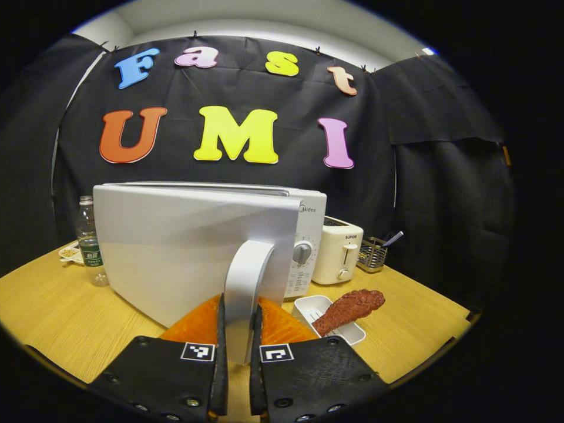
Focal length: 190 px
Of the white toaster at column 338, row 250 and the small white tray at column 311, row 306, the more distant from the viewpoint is the white toaster.
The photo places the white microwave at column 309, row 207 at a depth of 30.3cm.
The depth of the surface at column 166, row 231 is 13.2cm.
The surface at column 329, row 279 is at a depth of 40.8cm.
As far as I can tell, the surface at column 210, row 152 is 67.0cm from the camera.
